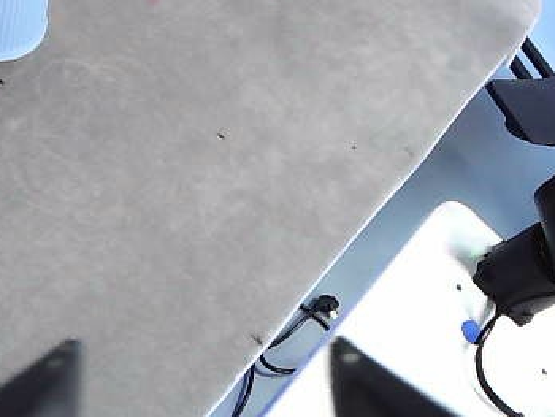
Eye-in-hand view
1. Looking at this photo, what's the depth of the spot at pixel column 157, row 40?
A. 104.9 cm
B. 57.1 cm
B.
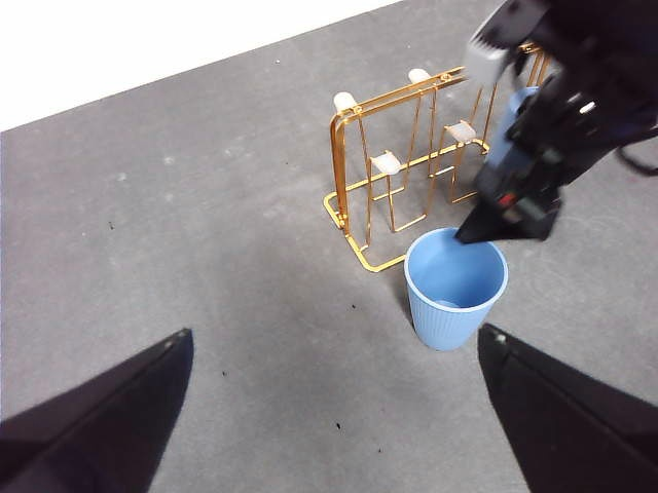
2. Looking at this photo, what's the depth of the cup at column 454, row 288?
A. 23.1 cm
B. 46.4 cm
B.
